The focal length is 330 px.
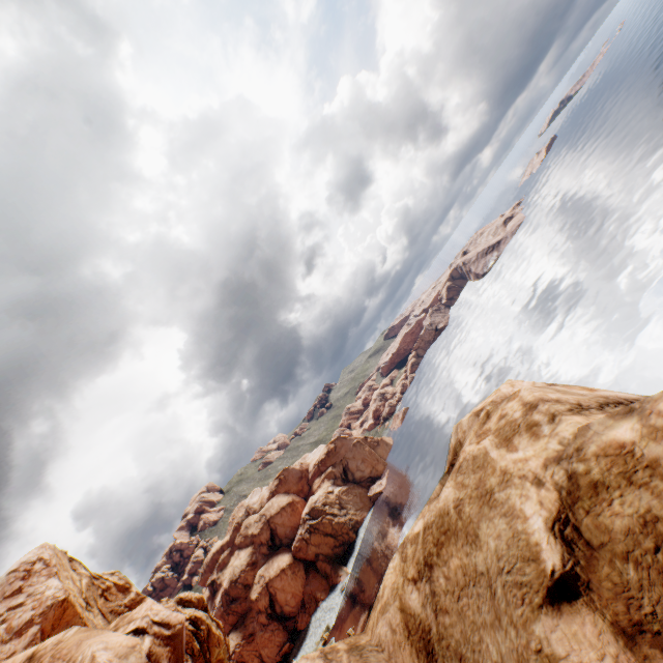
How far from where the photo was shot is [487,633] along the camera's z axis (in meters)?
2.61

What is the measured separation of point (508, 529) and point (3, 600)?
42387 mm

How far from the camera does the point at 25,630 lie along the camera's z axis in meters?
25.5

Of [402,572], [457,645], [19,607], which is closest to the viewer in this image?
[457,645]

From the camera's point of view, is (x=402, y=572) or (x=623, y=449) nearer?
(x=623, y=449)

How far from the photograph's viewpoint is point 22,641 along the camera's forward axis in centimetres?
2484

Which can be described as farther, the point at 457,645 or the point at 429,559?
the point at 429,559

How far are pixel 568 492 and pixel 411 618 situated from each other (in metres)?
2.48

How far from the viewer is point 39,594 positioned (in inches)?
1089

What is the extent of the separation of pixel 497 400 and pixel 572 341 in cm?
6445

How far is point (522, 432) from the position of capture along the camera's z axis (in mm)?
3123

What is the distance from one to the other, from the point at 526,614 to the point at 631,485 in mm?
1068

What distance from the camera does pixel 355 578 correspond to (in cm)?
7869

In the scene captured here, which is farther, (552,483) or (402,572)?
(402,572)

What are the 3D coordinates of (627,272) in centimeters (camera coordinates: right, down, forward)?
(4776, -945, 5353)

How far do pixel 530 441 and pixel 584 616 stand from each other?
4.23 ft

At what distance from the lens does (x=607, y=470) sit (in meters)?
2.11

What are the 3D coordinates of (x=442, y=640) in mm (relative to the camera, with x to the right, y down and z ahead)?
(1053, 2924, 3135)

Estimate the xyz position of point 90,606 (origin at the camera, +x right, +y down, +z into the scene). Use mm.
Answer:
(-22501, 25694, 30969)

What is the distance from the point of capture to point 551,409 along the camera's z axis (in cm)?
293

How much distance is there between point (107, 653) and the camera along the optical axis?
616cm

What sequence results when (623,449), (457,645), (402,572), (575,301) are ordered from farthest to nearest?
1. (575,301)
2. (402,572)
3. (457,645)
4. (623,449)

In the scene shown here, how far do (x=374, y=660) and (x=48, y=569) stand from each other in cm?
4077
